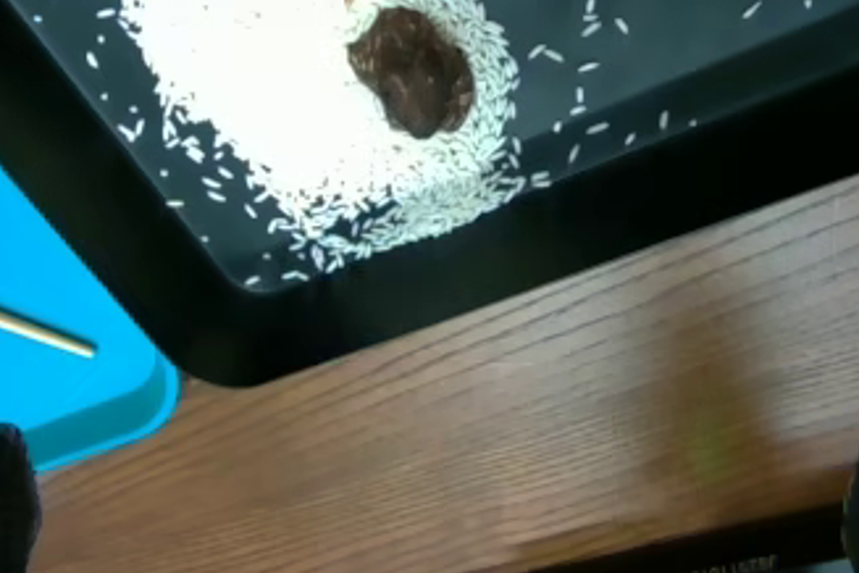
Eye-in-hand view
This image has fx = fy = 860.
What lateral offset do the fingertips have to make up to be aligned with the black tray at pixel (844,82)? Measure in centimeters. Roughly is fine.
It's 12cm to the right.
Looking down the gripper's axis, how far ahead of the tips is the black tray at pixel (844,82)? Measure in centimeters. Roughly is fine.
About 17cm along the axis.
